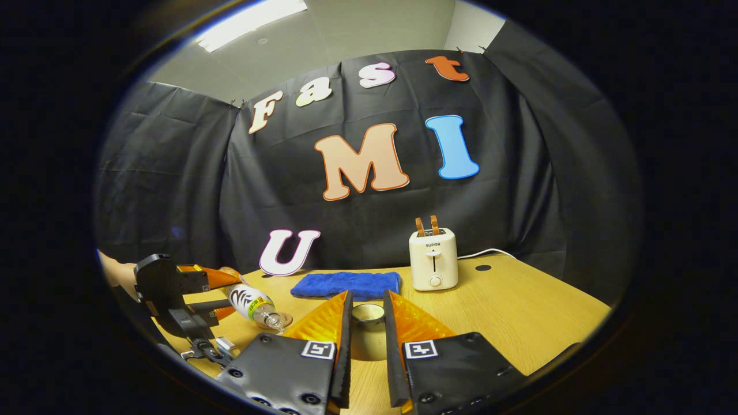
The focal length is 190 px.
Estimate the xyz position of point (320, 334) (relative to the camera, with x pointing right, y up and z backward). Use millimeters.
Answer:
(-28, -77, -80)

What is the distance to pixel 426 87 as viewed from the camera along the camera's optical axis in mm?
686

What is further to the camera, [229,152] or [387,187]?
[229,152]

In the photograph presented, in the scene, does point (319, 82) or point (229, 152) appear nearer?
point (319, 82)

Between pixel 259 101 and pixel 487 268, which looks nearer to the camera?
pixel 487 268

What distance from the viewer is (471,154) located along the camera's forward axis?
64.6 centimetres

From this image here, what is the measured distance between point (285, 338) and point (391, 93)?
39.77 inches

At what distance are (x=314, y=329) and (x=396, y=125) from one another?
840 millimetres

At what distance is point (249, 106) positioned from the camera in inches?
40.71

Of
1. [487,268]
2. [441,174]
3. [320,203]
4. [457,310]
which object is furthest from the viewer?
[320,203]

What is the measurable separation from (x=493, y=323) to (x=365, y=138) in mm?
857

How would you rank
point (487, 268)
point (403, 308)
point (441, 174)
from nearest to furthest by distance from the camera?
point (403, 308) < point (487, 268) < point (441, 174)

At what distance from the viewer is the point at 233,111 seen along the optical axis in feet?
3.474

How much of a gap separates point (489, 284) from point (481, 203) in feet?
1.221

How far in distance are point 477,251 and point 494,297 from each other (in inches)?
14.08

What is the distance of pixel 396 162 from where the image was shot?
0.734 metres

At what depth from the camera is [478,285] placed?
419 mm

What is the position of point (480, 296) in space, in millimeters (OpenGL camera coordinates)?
(271, -236, -354)

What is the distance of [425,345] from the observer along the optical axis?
62 mm

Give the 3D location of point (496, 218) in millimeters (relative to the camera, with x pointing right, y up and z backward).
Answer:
(508, -27, -622)

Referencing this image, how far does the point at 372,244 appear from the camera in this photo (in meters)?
0.797

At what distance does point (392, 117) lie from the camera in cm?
73.7

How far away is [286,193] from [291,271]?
1.484 ft
